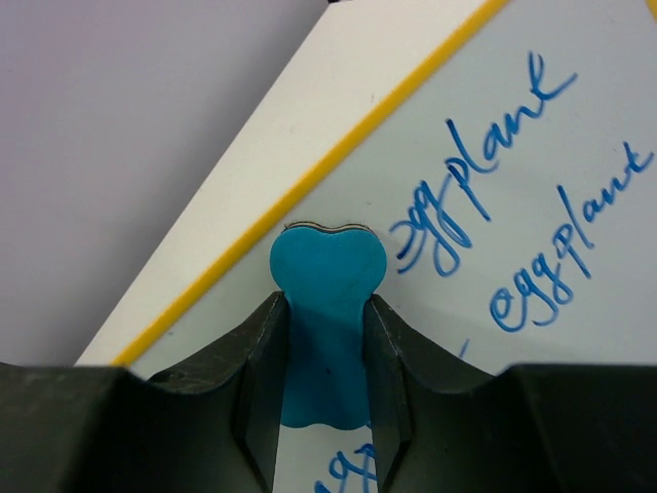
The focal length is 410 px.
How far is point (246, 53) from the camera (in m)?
0.599
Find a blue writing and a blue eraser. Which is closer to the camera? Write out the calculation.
Blue writing: at (450, 228), depth ~ 16.3 cm
Blue eraser: at (326, 269), depth ~ 13.4 cm
Compare the depths: 13.4 < 16.3
Answer: blue eraser
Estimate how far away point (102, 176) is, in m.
0.498
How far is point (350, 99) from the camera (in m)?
0.472
